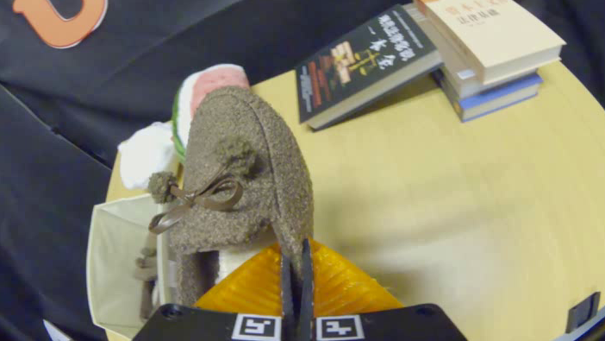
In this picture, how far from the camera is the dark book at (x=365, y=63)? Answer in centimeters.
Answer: 42.0 centimeters.
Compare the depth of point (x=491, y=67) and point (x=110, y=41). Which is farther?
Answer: Point (x=110, y=41).
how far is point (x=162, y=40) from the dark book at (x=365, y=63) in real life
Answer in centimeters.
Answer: 52.9 centimeters.
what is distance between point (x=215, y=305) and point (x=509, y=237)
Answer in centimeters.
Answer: 35.4 centimeters.
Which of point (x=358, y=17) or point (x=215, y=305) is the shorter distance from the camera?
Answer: Point (x=215, y=305).
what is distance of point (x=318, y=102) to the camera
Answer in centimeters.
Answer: 46.6 centimeters.
